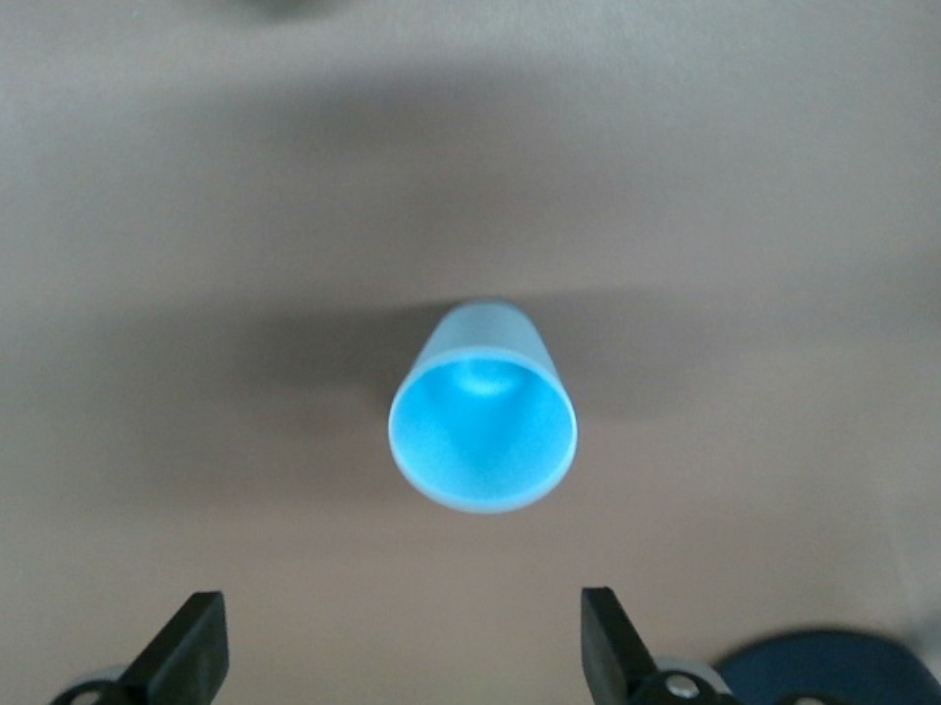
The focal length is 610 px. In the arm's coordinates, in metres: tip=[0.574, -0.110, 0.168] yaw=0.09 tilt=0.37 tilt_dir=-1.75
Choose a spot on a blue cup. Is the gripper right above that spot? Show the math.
Blue cup: pixel (481, 414)
Spot straight below the gripper: (455, 340)
Gap right in the image ≈ 0.015 m
Gap up in the image ≈ -0.036 m
Image right, in the arm's axes = (cos(yaw), sin(yaw)) = (cos(0.09), sin(0.09)) = (0.996, 0.090)
Image up, in the arm's axes = (-sin(yaw), cos(yaw)) = (-0.090, 0.996)
Move = gap right · image right + gap up · image up = 0.015 · (0.996, 0.090) + (-0.036) · (-0.090, 0.996) = (0.018, -0.035) m
Goal = tip + move = (0.574, -0.110) + (0.018, -0.035) = (0.592, -0.145) m
Distance to move = √(0.018² + (-0.035)²) = 0.039 m
Lined up (within 0.02 m)? 0.039 ≥ 0.02, so no
